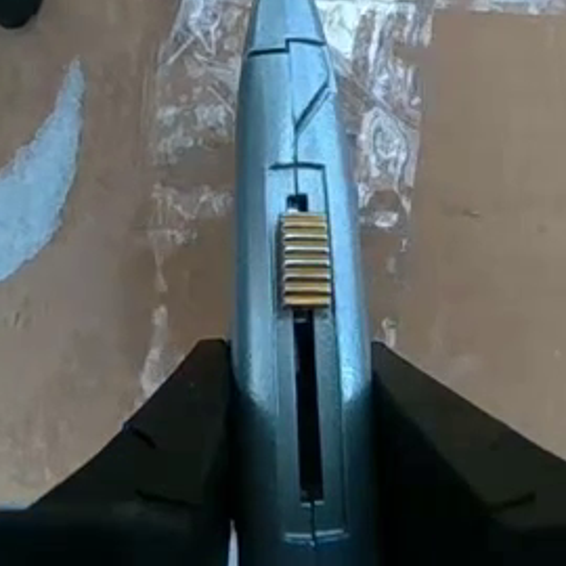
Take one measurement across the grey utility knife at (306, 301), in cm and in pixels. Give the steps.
True span ≈ 1.6 cm
Opposite edges: (238, 305), (364, 298)
Span in the image = √((364 − 238)² + (305 − 298)²) = 126 px
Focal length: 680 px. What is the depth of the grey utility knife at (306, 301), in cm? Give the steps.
Distance = focal length × true span / span in the image = 680 × 1.6 / 126 = 8.6 cm
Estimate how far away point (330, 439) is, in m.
0.08
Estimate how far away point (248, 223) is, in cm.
8.9
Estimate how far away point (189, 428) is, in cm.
7.4
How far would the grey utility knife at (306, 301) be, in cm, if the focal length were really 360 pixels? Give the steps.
Distance = focal length × true span / span in the image = 360 × 1.6 / 126 = 4.6 cm
